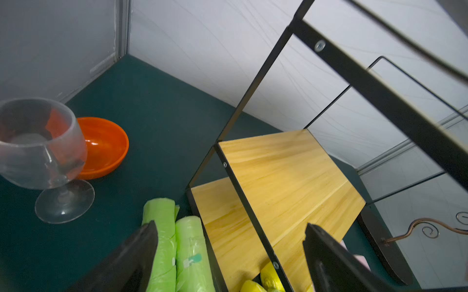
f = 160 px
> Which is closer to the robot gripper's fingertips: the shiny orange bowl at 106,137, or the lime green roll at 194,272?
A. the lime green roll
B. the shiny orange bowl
A. the lime green roll
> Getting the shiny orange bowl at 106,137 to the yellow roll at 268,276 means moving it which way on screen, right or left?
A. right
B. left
A. right
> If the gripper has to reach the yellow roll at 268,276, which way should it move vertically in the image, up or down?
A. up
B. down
B. down
